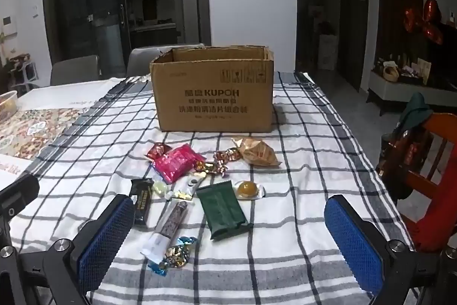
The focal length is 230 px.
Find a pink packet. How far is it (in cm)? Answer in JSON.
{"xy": [179, 160], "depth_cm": 36.1}
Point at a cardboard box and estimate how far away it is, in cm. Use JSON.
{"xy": [204, 89], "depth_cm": 42.3}
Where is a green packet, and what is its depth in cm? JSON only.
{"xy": [225, 216], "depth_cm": 27.3}
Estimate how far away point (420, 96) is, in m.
0.425
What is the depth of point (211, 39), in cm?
152.7
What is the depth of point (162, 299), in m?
0.181
